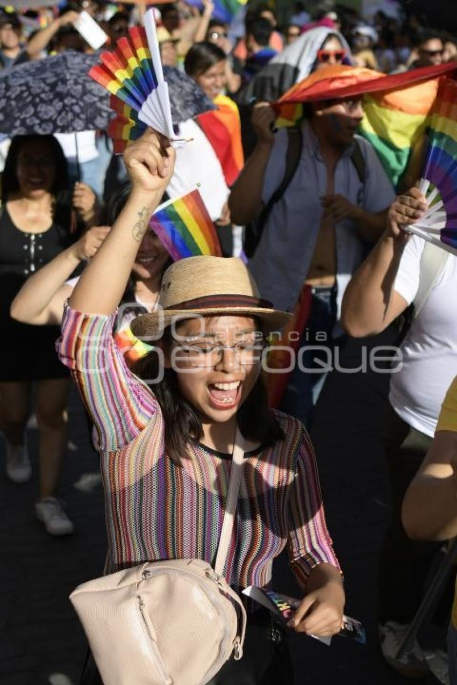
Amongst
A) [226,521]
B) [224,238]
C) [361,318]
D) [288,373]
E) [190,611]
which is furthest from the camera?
[224,238]

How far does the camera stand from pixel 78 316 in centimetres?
211

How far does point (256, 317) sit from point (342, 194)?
2108 millimetres

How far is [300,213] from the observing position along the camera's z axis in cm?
443

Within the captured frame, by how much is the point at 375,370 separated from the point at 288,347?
2808 mm

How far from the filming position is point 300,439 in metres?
2.47

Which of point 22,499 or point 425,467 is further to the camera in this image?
point 22,499

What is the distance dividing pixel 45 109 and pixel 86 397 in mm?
2777

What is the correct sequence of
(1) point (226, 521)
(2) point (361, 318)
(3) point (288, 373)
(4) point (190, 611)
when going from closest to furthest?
1. (4) point (190, 611)
2. (1) point (226, 521)
3. (2) point (361, 318)
4. (3) point (288, 373)

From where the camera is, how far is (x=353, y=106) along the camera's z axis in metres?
4.44

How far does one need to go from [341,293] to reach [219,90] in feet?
9.23

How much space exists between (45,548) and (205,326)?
258 cm

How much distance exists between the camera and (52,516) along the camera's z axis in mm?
4754

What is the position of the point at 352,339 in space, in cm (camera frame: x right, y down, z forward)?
(97, -2, 785)

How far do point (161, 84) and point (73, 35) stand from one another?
7372mm

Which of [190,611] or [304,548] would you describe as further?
[304,548]

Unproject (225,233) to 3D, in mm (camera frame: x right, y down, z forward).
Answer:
(-18, -658, 6066)

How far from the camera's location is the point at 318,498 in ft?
8.10

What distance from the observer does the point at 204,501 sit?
2320mm

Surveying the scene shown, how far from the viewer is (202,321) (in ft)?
7.88

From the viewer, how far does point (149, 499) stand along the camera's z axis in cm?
230

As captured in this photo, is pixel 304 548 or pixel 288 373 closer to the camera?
pixel 304 548

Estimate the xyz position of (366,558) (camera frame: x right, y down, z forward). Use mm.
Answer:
(626, 978, 4555)
